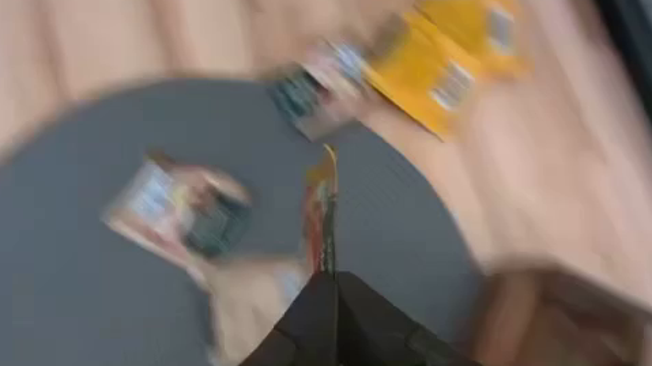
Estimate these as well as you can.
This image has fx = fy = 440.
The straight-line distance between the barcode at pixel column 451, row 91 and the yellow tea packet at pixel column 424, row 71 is 0.9 inches.
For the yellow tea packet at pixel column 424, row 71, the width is 2.8 inches.
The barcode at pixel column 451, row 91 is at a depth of 11.7 inches.
